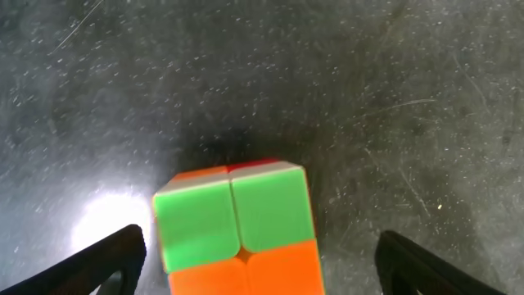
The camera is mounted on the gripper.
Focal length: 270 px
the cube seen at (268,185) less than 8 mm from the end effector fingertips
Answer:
Nope.
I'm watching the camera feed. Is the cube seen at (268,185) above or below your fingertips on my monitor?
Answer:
Above.
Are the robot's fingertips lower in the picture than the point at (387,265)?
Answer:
Nope.
